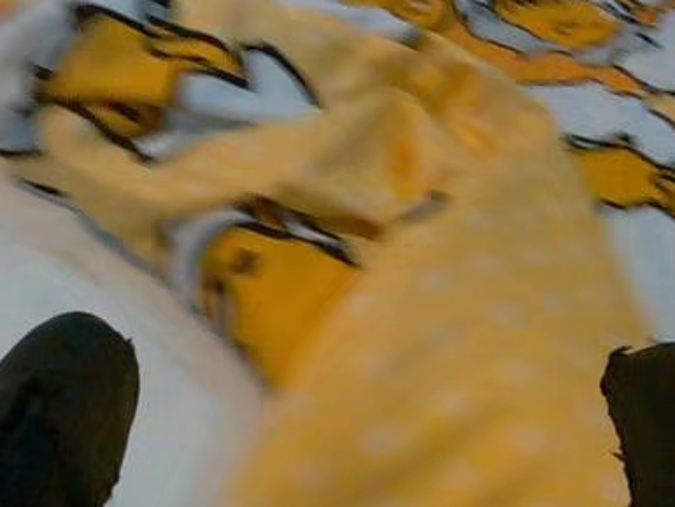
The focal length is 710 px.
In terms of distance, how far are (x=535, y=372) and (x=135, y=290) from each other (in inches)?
7.20

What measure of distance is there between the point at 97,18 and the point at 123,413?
0.31 metres

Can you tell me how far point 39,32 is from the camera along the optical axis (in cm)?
36.0

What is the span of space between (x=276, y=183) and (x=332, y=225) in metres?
0.03

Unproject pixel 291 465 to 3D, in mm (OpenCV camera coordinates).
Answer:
(-16, 74, 244)

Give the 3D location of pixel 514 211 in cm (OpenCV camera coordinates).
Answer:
(7.8, -1.8, 31.9)

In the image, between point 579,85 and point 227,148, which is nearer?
point 227,148

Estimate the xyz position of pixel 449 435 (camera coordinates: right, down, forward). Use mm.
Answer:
(39, 64, 245)

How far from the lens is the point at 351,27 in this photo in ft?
1.34

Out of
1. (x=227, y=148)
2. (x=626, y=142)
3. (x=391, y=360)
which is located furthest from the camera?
(x=626, y=142)

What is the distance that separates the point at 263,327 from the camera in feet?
0.94

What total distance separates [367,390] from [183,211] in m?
0.13

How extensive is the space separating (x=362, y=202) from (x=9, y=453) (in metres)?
0.26

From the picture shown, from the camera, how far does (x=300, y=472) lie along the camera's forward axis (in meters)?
0.24

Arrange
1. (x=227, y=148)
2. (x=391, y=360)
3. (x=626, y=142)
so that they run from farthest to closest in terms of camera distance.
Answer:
(x=626, y=142) > (x=227, y=148) > (x=391, y=360)

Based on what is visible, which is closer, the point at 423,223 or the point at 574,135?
the point at 423,223

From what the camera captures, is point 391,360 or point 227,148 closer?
point 391,360

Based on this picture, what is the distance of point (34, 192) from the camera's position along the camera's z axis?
0.38 m

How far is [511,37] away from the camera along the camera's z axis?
1.927 feet

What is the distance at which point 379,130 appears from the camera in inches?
13.79

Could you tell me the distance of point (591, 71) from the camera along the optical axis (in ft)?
1.78

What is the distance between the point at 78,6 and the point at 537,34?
1.265 ft

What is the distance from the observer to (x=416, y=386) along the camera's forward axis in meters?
0.26
